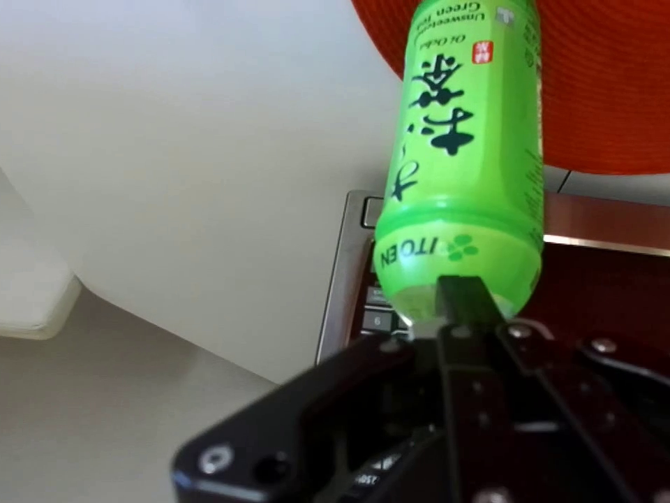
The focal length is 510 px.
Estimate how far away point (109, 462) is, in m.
0.72
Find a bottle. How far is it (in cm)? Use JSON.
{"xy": [460, 221], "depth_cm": 16.7}
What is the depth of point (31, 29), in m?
0.32
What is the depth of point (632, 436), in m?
0.08
